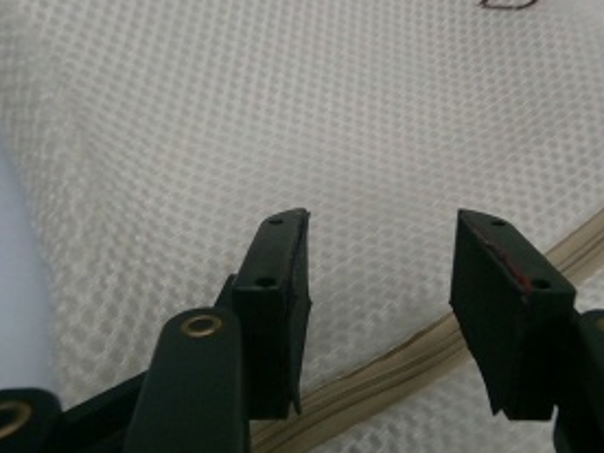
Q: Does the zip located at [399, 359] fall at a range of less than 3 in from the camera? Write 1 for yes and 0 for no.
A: 0
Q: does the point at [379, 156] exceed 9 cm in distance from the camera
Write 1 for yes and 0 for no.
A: 1
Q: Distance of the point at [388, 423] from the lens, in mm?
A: 96 mm
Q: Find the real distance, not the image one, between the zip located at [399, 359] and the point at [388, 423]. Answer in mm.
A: 13 mm
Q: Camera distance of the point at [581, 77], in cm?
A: 17.3 cm
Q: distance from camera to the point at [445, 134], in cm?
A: 16.8 cm
